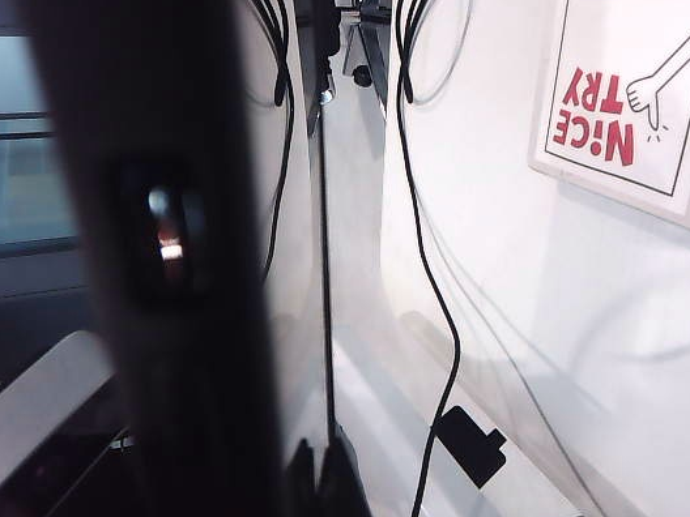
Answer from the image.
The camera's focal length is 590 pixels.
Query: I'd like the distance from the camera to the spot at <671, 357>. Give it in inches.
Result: 10.5 inches
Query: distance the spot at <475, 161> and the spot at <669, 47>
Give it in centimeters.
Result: 16.7 centimeters
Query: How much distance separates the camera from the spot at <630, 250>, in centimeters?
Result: 27.8 centimeters
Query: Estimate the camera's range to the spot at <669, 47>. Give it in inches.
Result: 8.8 inches
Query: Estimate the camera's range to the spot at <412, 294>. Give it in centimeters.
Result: 49.6 centimeters
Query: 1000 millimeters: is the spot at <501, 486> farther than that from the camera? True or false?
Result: false
